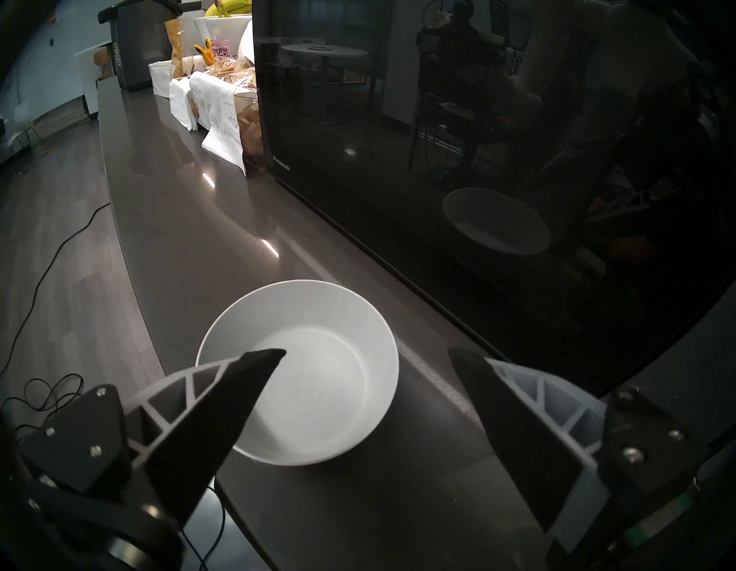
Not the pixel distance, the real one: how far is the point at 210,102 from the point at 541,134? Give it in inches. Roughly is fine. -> 17 inches
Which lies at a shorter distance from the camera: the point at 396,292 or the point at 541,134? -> The point at 541,134
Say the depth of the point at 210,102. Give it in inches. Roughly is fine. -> 15 inches
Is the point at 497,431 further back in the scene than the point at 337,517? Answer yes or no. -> No
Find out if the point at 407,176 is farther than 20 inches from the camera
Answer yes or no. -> No
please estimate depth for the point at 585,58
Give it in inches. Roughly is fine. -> 4 inches
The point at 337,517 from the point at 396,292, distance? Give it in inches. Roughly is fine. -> 7 inches
